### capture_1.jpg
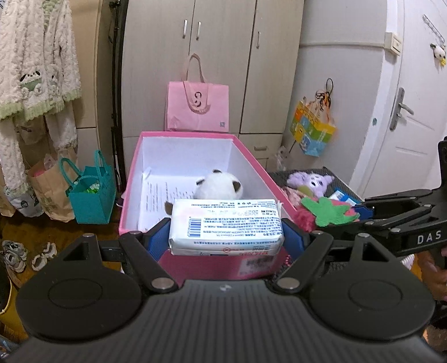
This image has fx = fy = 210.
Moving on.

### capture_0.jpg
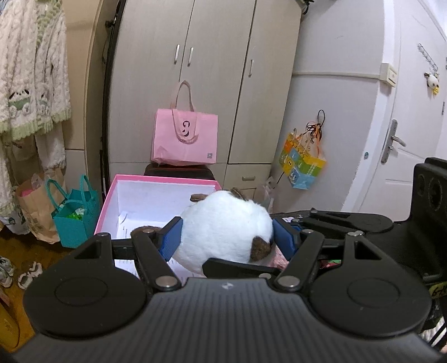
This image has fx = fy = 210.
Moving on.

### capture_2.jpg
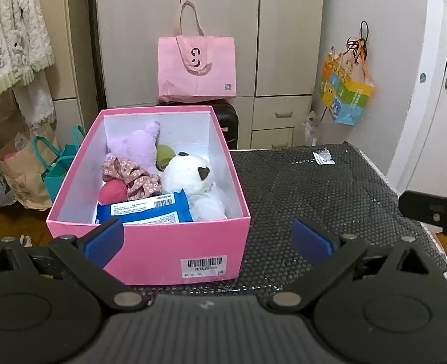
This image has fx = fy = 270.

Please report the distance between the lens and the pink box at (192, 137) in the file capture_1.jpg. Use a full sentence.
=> The pink box at (192, 137) in the file capture_1.jpg is at a depth of 0.441 m.
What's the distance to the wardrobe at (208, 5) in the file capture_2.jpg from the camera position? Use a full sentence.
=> Along the camera's viewing axis, the wardrobe at (208, 5) in the file capture_2.jpg is 0.955 m out.
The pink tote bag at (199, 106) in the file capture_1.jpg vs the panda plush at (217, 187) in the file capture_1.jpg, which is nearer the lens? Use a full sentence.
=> Checking the pink tote bag at (199, 106) in the file capture_1.jpg against the panda plush at (217, 187) in the file capture_1.jpg, the one with less depth is the panda plush.
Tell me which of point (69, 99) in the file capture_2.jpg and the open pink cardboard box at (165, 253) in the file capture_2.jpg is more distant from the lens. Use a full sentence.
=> Of point (69, 99) in the file capture_2.jpg and the open pink cardboard box at (165, 253) in the file capture_2.jpg, the one sitting further away is point (69, 99) in the file capture_2.jpg.
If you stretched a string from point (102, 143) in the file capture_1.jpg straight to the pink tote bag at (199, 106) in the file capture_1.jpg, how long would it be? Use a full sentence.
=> The pink tote bag at (199, 106) in the file capture_1.jpg lies at a distance from point (102, 143) in the file capture_1.jpg of about 0.653 m.
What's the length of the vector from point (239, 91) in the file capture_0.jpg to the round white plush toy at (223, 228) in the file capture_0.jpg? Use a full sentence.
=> Point (239, 91) in the file capture_0.jpg and the round white plush toy at (223, 228) in the file capture_0.jpg sit about 1.097 m from each other.
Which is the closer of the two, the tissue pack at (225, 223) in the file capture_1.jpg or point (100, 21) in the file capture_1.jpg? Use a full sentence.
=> In the comparison between the tissue pack at (225, 223) in the file capture_1.jpg and point (100, 21) in the file capture_1.jpg, the closer to the camera is the tissue pack at (225, 223) in the file capture_1.jpg.
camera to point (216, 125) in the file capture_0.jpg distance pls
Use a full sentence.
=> The scene depth at point (216, 125) in the file capture_0.jpg is 1.041 m.
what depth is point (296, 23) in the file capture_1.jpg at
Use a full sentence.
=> Relative to the camera, point (296, 23) in the file capture_1.jpg sits at a depth of 1.014 m.
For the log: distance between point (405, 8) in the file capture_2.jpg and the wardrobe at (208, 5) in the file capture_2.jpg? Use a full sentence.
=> The real-world distance between point (405, 8) in the file capture_2.jpg and the wardrobe at (208, 5) in the file capture_2.jpg is approximately 0.780 m.
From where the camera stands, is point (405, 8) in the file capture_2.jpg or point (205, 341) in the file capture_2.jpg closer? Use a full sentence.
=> Between point (405, 8) in the file capture_2.jpg and point (205, 341) in the file capture_2.jpg, the one closer to the camera is point (205, 341) in the file capture_2.jpg.
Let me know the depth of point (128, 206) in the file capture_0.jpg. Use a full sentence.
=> The distance from the camera to point (128, 206) in the file capture_0.jpg is 0.387 m.
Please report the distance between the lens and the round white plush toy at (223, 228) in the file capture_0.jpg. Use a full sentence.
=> Seen from the camera, the round white plush toy at (223, 228) in the file capture_0.jpg lies at a depth of 0.135 m.
